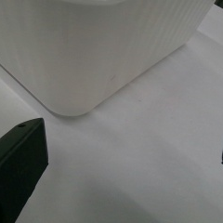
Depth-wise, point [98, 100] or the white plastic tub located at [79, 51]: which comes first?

white plastic tub located at [79, 51]

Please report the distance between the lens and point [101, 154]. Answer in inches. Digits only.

5.9

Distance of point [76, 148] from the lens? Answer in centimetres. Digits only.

14.8

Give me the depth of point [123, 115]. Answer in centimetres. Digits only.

17.6

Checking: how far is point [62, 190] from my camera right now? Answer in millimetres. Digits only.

128

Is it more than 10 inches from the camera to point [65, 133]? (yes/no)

no

